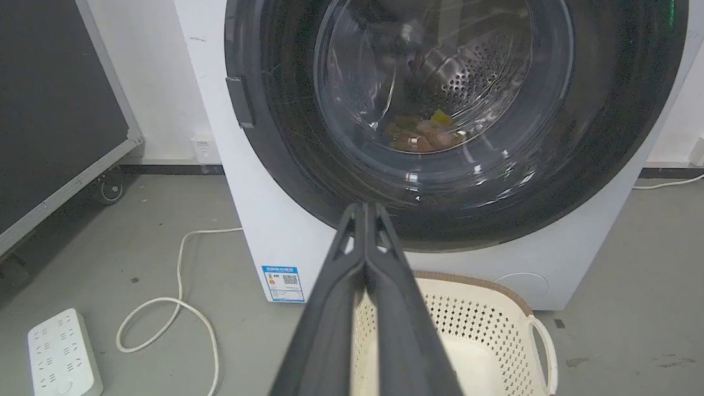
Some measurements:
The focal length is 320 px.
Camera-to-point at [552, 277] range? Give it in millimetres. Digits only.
552
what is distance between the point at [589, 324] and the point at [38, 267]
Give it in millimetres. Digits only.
1392
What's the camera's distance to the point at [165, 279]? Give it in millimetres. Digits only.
804
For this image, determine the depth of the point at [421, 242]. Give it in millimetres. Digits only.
476
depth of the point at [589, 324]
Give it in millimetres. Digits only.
611
